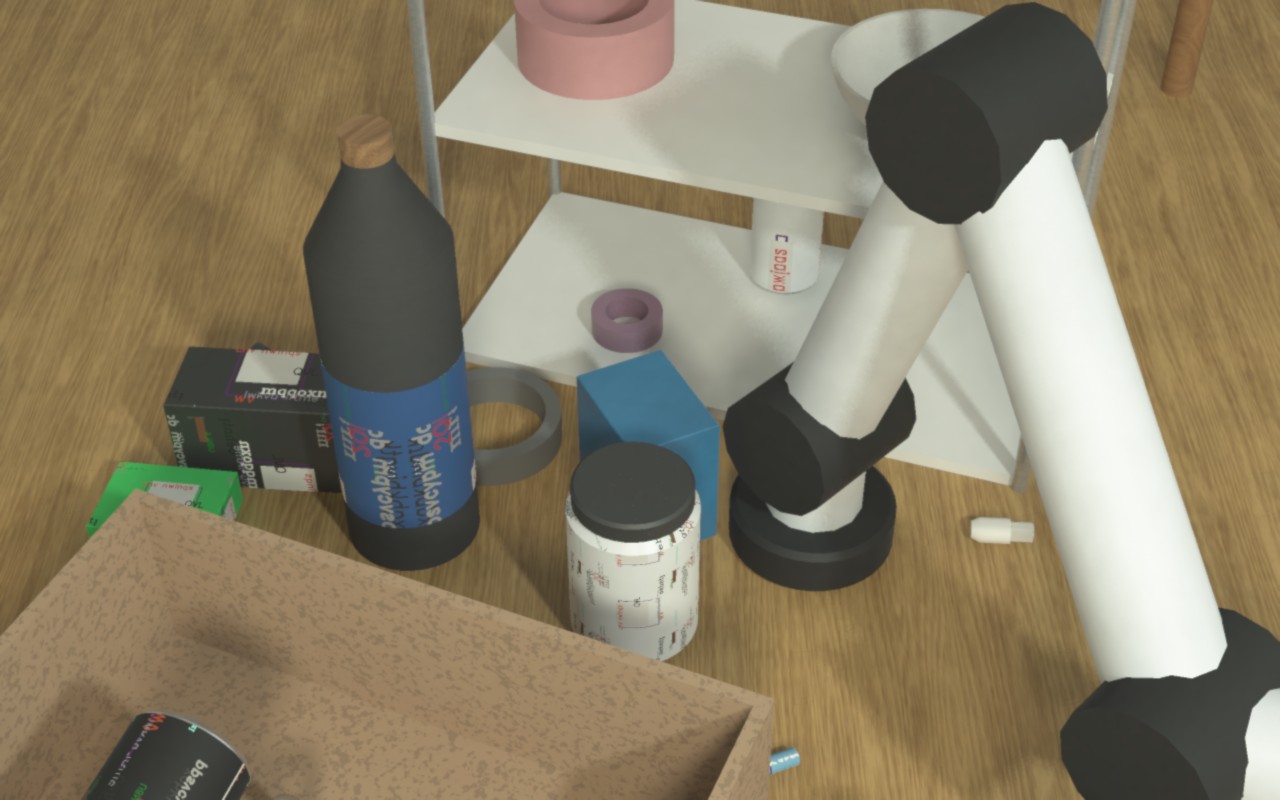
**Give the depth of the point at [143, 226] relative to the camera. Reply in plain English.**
The point at [143, 226] is at a depth of 144.1 cm.

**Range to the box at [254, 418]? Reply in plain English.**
By my estimate, the box at [254, 418] is 116.8 cm from the camera.

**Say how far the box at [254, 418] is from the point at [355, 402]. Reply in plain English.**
The box at [254, 418] and the point at [355, 402] sit about 13.5 cm from each other.

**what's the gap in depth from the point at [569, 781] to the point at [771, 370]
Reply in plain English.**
Along the optical axis, the point at [771, 370] lies beyond the point at [569, 781] by 26.3 cm.

